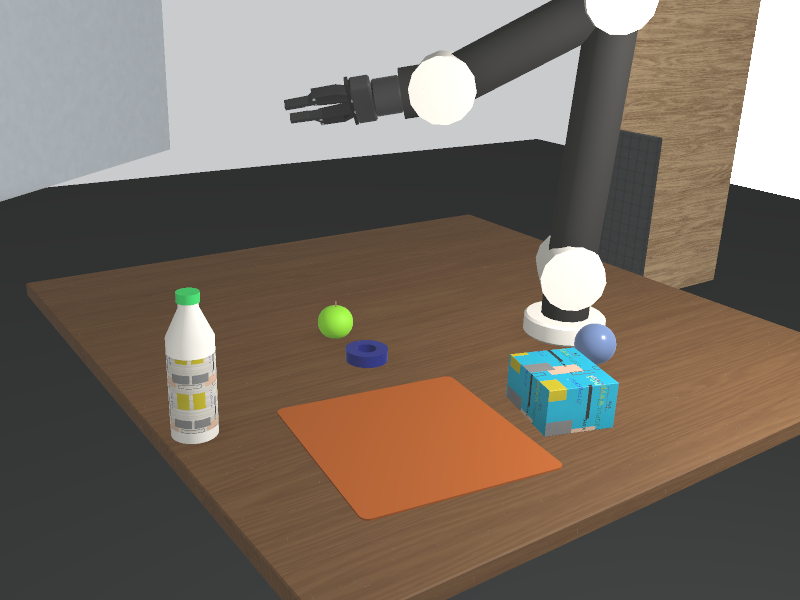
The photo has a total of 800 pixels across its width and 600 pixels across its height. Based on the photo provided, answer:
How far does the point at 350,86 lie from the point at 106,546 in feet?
3.979

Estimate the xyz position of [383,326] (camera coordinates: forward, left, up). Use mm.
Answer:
(1523, 29, -47)

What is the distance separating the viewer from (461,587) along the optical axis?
0.902 m

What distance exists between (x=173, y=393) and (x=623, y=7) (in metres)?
0.852

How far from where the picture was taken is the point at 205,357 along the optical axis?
3.573 feet

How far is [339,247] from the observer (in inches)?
77.15

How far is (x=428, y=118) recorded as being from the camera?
137.8cm

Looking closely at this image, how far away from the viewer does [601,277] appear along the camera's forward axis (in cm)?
142.7

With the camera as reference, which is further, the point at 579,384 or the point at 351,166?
the point at 351,166

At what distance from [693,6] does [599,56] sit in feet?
7.226

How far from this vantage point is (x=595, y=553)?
1.982 meters

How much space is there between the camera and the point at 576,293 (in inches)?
56.68

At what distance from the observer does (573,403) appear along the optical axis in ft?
3.821

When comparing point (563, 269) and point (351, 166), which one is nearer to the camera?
point (563, 269)

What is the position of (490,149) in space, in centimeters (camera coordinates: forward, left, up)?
(675.2, -70.9, 117.9)

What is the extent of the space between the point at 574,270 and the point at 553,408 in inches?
13.47

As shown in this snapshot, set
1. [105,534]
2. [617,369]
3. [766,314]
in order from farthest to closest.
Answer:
[766,314]
[105,534]
[617,369]
